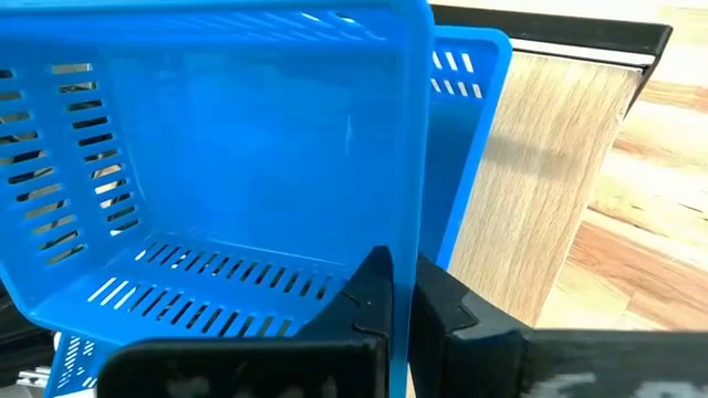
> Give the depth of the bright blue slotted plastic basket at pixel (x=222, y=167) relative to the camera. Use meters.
approximately 0.186 m
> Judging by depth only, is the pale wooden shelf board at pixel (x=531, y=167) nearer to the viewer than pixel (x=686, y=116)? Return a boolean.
true
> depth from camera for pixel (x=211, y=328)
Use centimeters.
approximately 16.2 cm
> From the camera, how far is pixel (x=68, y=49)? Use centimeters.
approximately 16.8 cm
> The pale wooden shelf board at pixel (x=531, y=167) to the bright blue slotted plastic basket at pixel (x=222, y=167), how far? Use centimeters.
approximately 15.4 cm
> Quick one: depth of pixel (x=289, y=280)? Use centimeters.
approximately 18.4 cm
